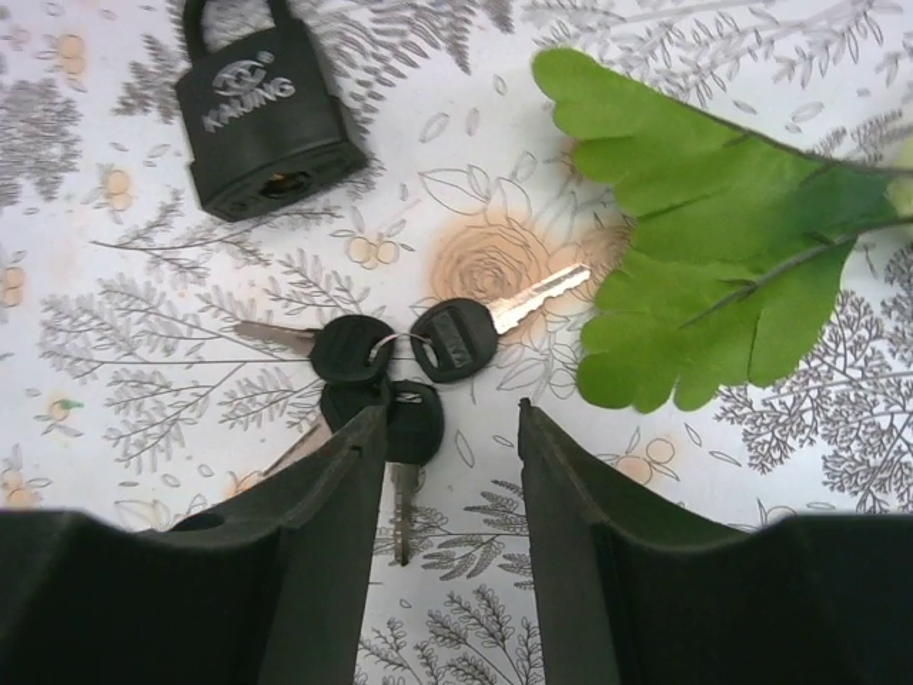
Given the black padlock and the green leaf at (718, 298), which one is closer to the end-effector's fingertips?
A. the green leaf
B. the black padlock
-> A
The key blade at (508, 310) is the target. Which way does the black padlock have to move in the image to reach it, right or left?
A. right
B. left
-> A
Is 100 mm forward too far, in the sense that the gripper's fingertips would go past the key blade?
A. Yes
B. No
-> A
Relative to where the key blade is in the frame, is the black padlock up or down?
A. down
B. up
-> B
